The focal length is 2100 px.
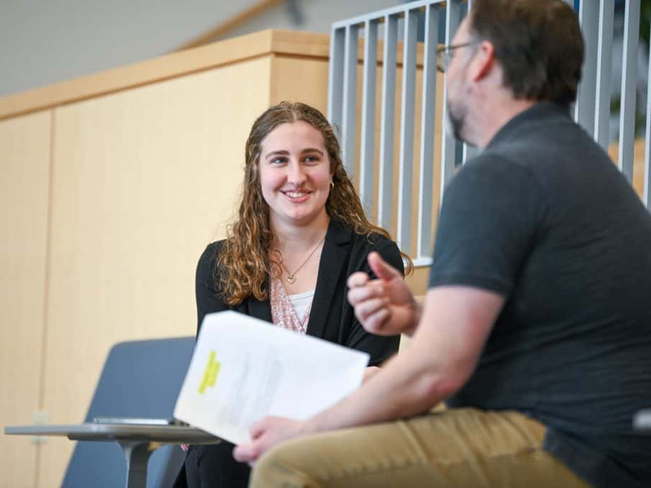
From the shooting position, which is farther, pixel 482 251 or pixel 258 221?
pixel 258 221

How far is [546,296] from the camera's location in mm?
2651

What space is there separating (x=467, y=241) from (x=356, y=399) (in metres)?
0.26

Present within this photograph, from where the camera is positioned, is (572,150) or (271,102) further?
(271,102)

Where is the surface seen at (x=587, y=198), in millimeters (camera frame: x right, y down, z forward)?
(335, -58, 2686)

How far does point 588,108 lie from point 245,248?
59.1 inches

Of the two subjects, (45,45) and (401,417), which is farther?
(45,45)

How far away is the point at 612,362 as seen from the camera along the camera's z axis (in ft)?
8.63

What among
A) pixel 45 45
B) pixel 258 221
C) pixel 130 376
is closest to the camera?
pixel 258 221

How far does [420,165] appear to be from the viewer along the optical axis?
691cm

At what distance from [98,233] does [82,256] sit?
0.43 ft

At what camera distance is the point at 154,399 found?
6.51 metres

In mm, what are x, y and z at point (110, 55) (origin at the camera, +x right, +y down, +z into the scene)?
(-1311, -1149, 12803)

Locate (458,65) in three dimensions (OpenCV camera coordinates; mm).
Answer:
(187, -251, 2955)

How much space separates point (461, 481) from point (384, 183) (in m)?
4.31

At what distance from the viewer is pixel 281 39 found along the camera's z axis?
6.85 m

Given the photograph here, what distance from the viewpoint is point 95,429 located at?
11.7 feet

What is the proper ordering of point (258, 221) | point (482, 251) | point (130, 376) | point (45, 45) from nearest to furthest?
point (482, 251) → point (258, 221) → point (130, 376) → point (45, 45)

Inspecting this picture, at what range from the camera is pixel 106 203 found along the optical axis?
7.89 m

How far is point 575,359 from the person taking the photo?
104 inches

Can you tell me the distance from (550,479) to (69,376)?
17.9 ft

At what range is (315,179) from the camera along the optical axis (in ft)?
16.3

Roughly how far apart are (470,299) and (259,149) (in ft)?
8.72
